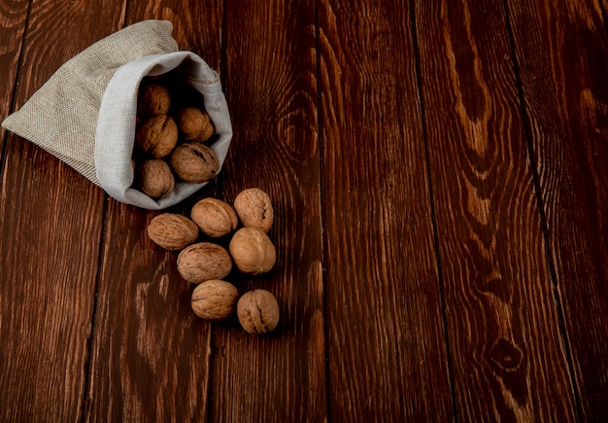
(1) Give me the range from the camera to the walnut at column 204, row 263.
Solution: It's about 70.5 centimetres away.
